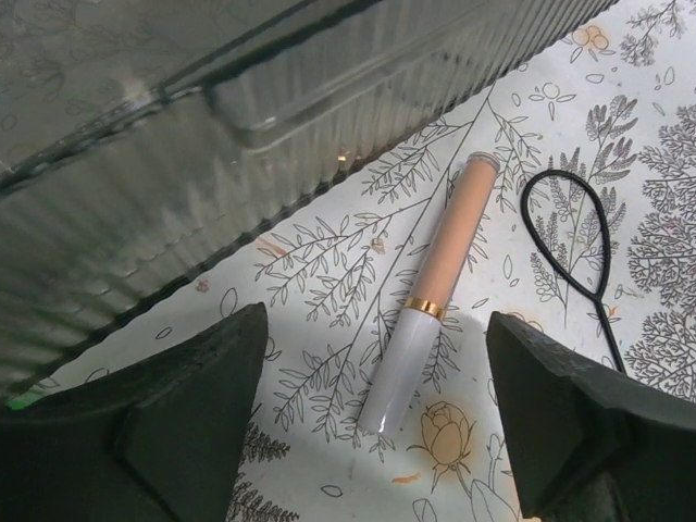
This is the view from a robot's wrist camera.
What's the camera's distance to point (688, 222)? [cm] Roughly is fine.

18

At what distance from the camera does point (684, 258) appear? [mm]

174

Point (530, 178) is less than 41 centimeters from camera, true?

yes

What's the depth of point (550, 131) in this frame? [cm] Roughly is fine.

19

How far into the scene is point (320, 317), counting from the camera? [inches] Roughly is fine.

6

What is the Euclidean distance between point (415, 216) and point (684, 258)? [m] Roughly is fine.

0.11

